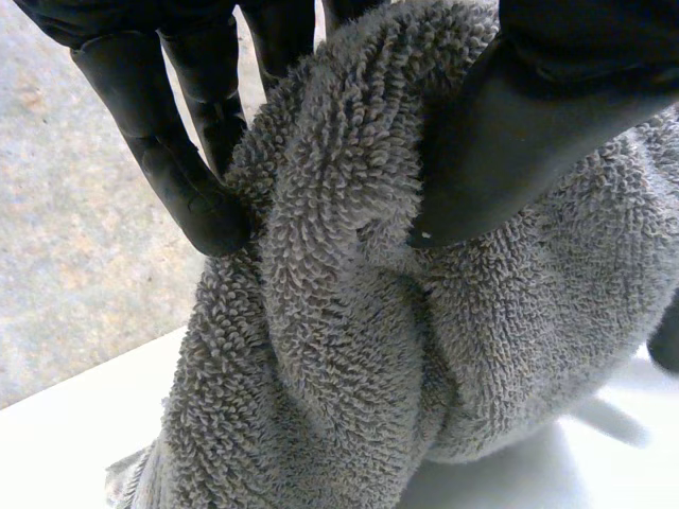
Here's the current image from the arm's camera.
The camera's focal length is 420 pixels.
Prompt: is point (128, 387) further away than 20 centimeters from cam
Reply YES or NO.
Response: YES.

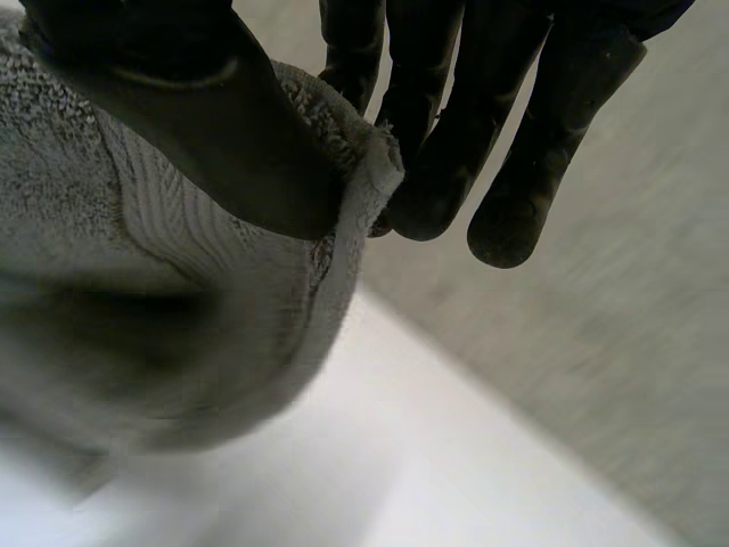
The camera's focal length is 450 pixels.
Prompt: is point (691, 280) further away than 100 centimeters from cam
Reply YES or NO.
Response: NO.

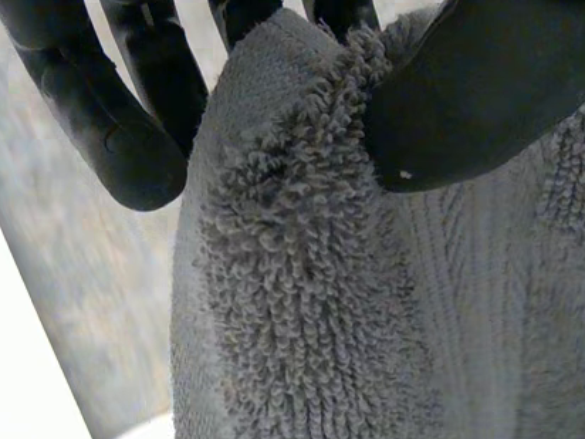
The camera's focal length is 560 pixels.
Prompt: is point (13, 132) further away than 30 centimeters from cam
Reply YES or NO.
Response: YES.

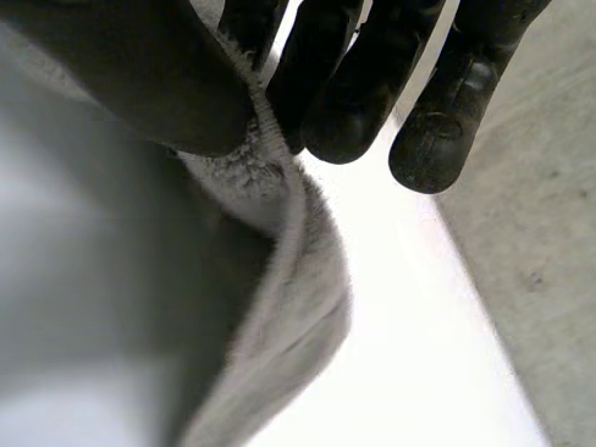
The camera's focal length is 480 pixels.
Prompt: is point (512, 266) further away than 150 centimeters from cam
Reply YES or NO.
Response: NO.

